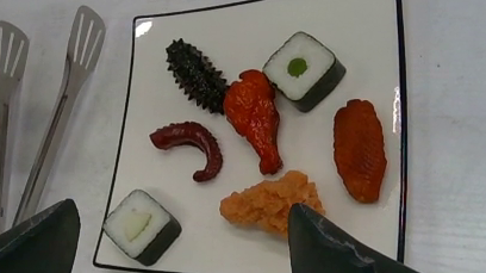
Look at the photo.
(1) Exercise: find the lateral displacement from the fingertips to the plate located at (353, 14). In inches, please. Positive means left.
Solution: -4.6
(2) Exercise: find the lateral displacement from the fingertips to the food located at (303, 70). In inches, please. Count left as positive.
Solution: -2.9
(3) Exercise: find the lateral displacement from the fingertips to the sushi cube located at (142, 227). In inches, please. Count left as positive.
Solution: +1.4
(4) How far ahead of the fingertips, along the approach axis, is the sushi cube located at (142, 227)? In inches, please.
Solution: 3.5
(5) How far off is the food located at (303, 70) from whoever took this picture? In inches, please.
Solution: 12.4
